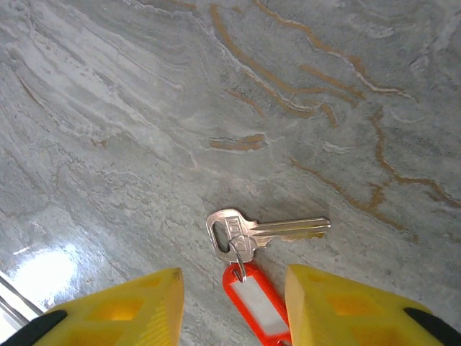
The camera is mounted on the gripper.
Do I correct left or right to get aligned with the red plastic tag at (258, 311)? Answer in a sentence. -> To center on the red plastic tag at (258, 311), the arm must translate right.
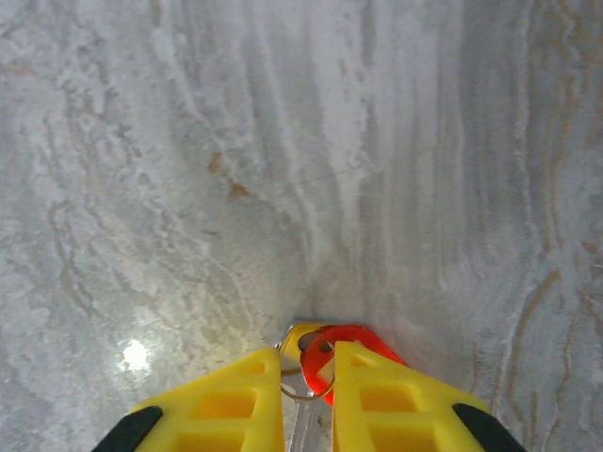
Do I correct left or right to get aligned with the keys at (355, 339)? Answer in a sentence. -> To center on the keys at (355, 339), the arm must translate right.
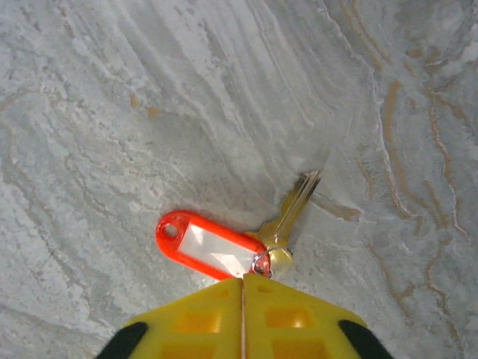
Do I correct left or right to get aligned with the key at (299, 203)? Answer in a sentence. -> To center on the key at (299, 203), the arm must translate right.
